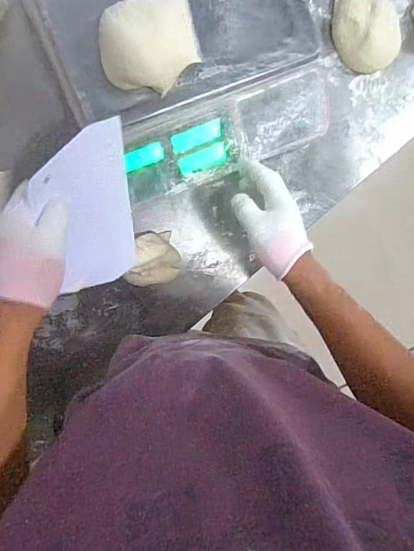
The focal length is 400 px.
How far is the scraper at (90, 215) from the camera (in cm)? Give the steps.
Edge pixels: (82, 129), (100, 285)
Physical size: about 17.4 cm
Apparent size = sqrt((100 - 82)^2 + (285 - 129)^2) = 157 px
Distance from the camera = focal length * physical size / apparent size = 400 * 17.4 / 157 = 44.3 cm
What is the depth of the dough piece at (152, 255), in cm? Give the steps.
Edge pixels: (124, 275), (178, 274)
Physical size: about 8.0 cm
Apparent size = sqrt((178 - 124)^2 + (275 - 274)^2) = 54 px
Distance from the camera = focal length * physical size / apparent size = 400 * 8.0 / 54 = 59.3 cm
